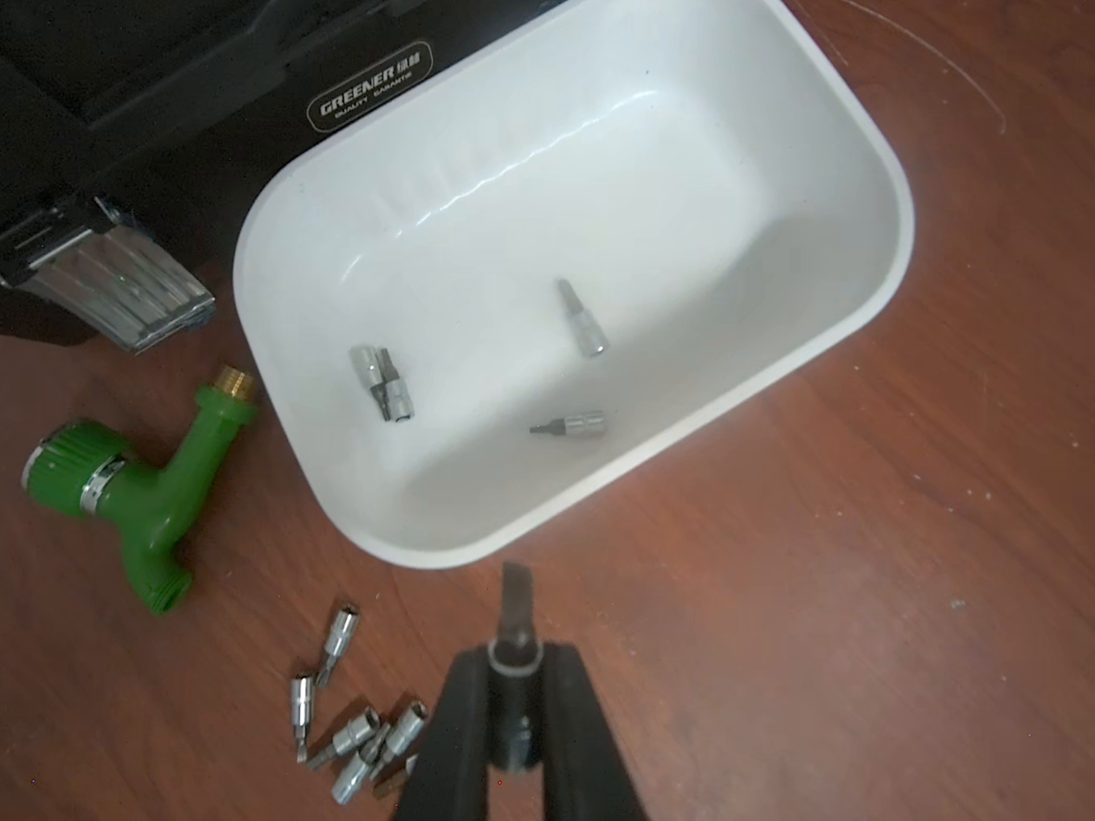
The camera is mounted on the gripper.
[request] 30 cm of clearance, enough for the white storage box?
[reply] yep
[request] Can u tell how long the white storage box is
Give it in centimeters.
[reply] 25.2
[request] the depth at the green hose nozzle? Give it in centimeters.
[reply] 24.3
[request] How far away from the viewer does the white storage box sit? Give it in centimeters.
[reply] 27.8
